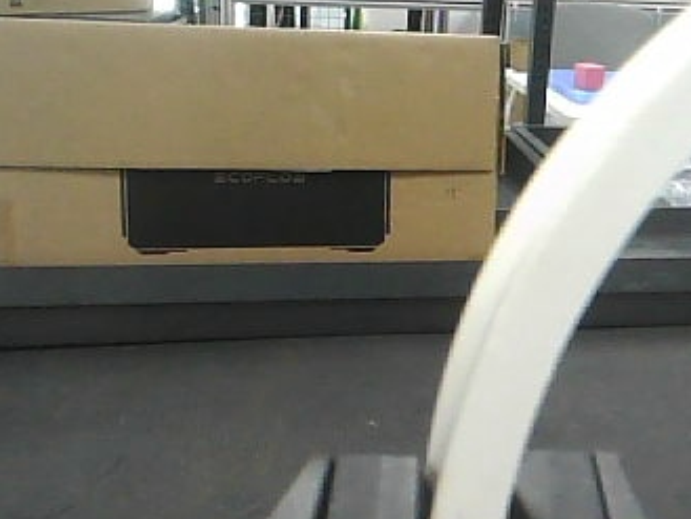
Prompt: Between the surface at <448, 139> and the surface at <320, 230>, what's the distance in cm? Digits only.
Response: 14.6

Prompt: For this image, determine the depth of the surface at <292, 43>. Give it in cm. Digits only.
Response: 90.6

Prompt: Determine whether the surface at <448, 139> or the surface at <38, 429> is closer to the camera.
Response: surface at <38, 429>

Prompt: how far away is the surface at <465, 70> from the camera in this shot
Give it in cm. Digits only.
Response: 94.3

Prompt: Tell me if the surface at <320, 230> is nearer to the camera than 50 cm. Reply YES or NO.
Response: NO

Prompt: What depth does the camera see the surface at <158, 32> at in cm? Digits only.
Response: 89.1

